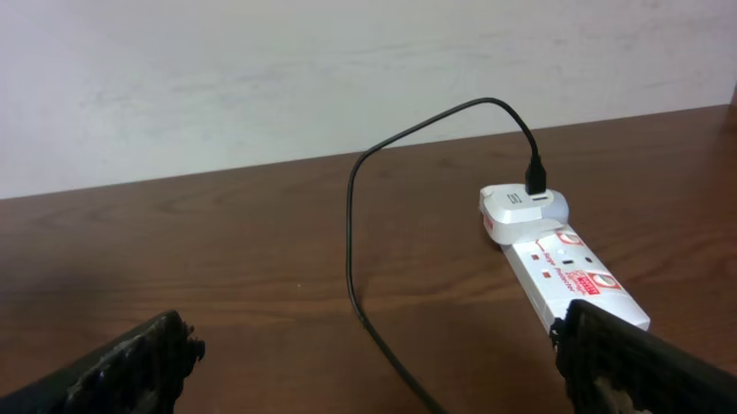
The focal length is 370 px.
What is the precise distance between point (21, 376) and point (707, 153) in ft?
2.47

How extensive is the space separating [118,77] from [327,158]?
33.5 centimetres

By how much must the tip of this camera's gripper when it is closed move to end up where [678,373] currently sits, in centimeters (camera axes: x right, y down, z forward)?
(5.0, -0.8, -3.6)

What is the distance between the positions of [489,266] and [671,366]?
0.955 feet

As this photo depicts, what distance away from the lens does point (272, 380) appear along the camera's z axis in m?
0.28

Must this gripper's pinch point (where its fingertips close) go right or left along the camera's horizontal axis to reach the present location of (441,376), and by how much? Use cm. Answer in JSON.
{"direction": "right", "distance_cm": 5.3}

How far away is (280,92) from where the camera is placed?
1.870ft

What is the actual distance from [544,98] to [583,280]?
38.9 cm

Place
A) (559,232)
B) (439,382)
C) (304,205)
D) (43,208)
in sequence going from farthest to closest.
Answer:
(43,208), (304,205), (559,232), (439,382)

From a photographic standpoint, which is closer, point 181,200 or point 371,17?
point 371,17

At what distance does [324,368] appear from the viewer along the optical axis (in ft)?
0.91

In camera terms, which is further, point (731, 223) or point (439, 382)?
point (731, 223)

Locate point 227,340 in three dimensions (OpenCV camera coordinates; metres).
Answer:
(-0.116, 0.115, 0.314)

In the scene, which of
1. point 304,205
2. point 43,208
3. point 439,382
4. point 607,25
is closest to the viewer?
point 439,382

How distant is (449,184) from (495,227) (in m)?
0.16

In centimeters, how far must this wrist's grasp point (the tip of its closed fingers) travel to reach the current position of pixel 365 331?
21.8

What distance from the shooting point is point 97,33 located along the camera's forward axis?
0.53 m

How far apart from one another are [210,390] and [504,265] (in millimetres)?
266

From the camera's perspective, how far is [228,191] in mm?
561

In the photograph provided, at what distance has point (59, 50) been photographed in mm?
535

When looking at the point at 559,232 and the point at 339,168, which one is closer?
the point at 559,232

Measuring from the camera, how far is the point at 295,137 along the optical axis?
0.61 meters

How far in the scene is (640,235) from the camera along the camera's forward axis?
35.1 centimetres

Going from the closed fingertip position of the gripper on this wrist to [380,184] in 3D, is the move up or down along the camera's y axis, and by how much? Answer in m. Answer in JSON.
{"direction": "up", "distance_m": 0.063}

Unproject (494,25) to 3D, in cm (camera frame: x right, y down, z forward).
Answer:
(18.3, -25.4, 52.5)

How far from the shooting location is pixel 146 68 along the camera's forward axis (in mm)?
549

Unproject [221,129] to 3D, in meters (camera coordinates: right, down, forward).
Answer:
(-0.230, -0.122, 0.598)
